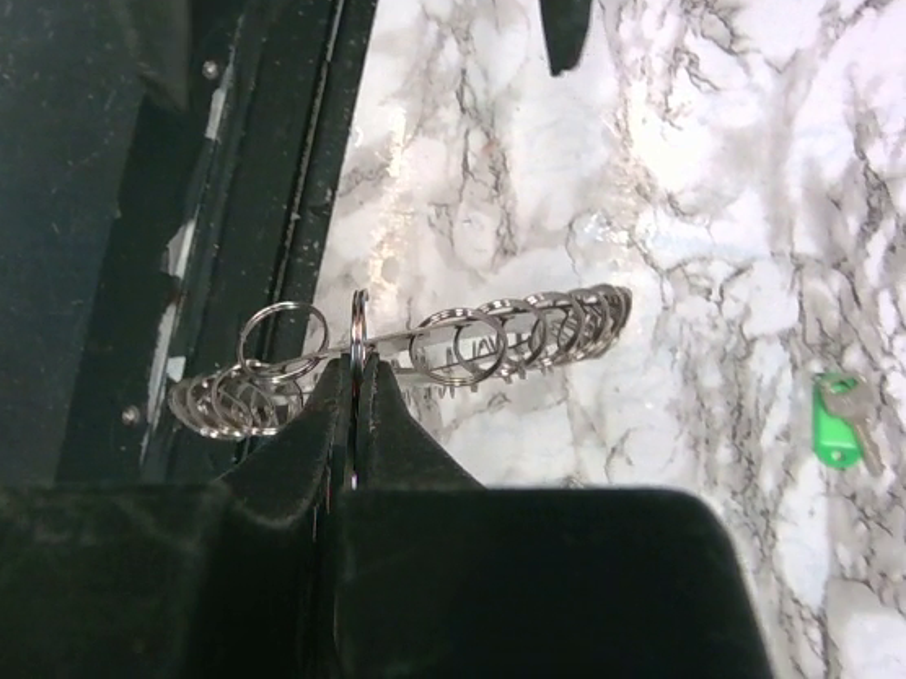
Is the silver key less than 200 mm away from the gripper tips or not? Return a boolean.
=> False
